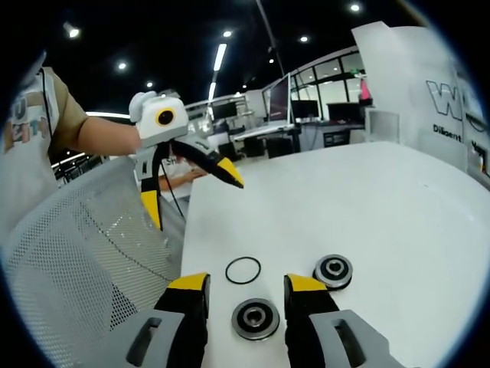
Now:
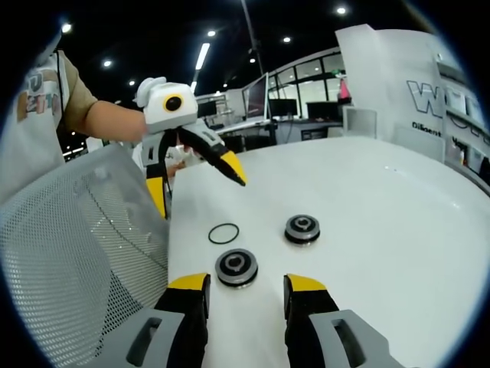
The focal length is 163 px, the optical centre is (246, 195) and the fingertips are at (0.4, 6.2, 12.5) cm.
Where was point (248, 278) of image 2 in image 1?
[269, 333]
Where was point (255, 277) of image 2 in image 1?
[275, 330]
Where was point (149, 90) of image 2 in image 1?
[141, 105]
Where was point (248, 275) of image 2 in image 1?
[269, 331]
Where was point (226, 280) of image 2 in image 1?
[244, 336]
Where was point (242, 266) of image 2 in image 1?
[262, 321]
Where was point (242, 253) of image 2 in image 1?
[262, 305]
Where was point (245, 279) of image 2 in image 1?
[266, 335]
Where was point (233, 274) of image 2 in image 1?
[251, 330]
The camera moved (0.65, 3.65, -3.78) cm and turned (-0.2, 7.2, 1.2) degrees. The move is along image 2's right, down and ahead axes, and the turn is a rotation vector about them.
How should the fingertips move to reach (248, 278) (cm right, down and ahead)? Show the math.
Same point in image 1: (269, 333)
Lens distortion: too large to triangulate
Depth ≈ 13.6 cm
Right of the camera ≈ 0.2 cm
Down from the camera ≈ 7.7 cm
From the fingertips = (right, down, depth) - fingertips = (0.2, 7.7, 13.6) - (0.4, 6.2, 12.5) = (-0.2, 1.5, 1.1) cm
Between the fingers? maybe
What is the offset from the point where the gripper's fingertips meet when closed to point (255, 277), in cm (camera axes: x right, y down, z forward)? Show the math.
Same point in image 1: (275, 330)
Lens distortion: too large to triangulate
Depth ≈ 14.2 cm
Right of the camera ≈ 0.8 cm
Down from the camera ≈ 7.9 cm
From the fingertips = (right, down, depth) - fingertips = (0.8, 7.9, 14.2) - (0.4, 6.2, 12.5) = (0.4, 1.7, 1.7) cm
Between the fingers? no
